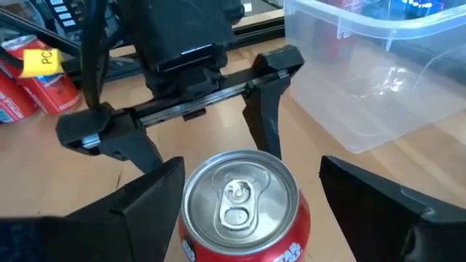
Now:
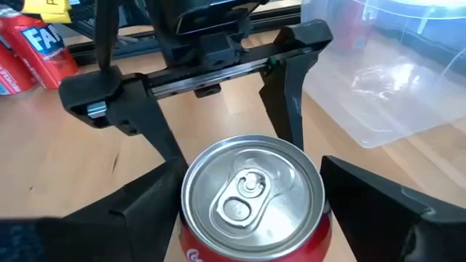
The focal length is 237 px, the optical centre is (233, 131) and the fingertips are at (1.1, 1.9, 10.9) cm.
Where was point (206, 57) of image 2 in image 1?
[186, 90]
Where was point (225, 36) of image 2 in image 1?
[202, 69]
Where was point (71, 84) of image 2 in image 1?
[67, 124]
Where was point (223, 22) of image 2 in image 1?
[201, 57]
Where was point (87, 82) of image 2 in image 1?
[81, 121]
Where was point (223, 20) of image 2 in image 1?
[200, 56]
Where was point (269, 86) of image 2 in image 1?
[249, 107]
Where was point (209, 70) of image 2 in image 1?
[191, 99]
